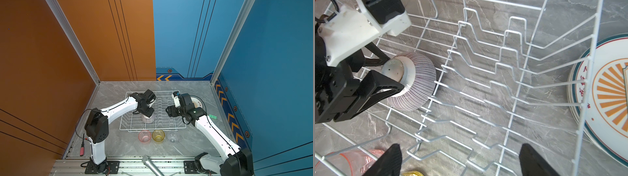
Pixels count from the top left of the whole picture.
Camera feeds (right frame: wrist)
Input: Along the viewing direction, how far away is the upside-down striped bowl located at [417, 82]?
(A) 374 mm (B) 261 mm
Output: B
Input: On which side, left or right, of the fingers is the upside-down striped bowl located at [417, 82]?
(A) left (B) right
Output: A
